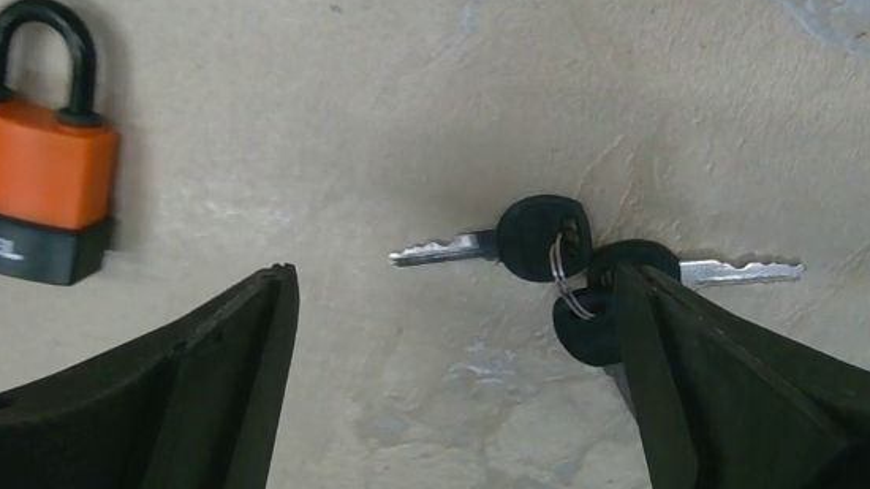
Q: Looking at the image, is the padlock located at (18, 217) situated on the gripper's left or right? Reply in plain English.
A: The padlock located at (18, 217) lies to the gripper's left.
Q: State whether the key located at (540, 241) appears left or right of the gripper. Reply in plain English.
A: The key located at (540, 241) lies to the gripper's right.
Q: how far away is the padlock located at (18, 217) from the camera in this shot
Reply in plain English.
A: The range from the camera to the padlock located at (18, 217) is 17.7 centimeters.
